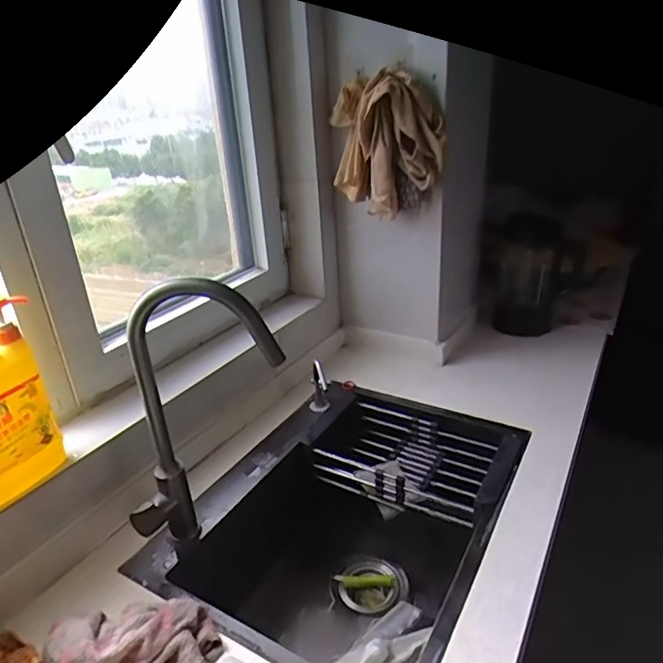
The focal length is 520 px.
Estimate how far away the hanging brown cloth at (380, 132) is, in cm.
102.1
